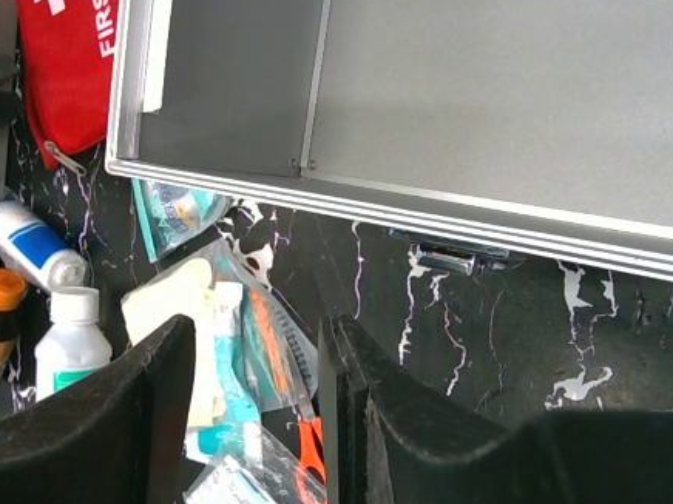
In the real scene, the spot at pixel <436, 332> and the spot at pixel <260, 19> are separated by 153 mm, point to point.
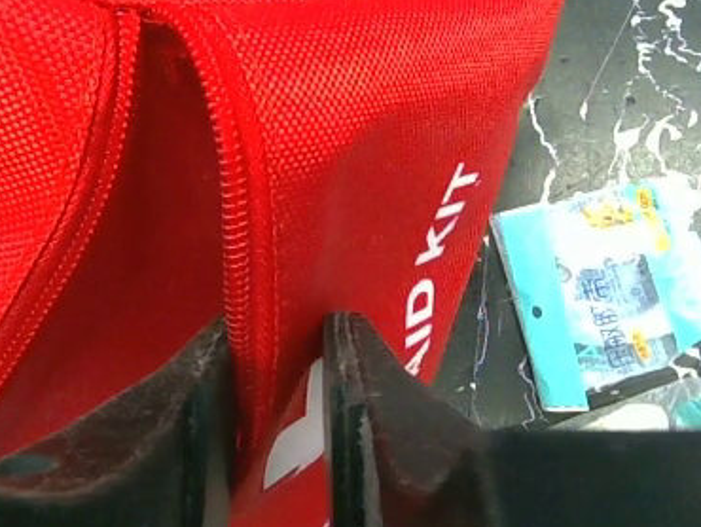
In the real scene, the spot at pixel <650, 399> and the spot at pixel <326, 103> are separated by 218 mm, point to point.
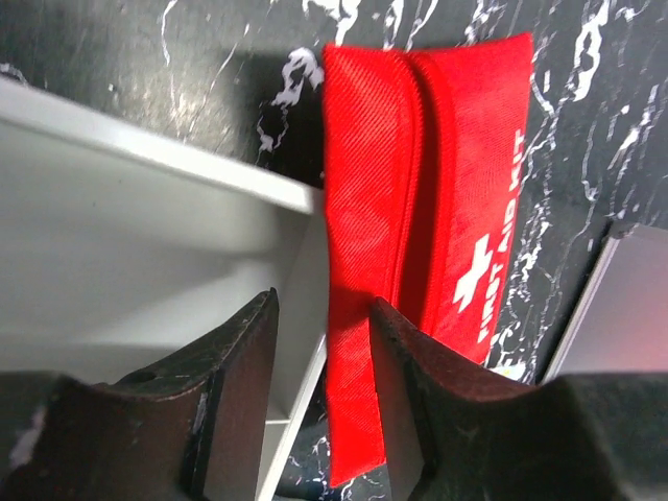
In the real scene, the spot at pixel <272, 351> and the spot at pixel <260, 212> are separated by 56 mm, point to point.
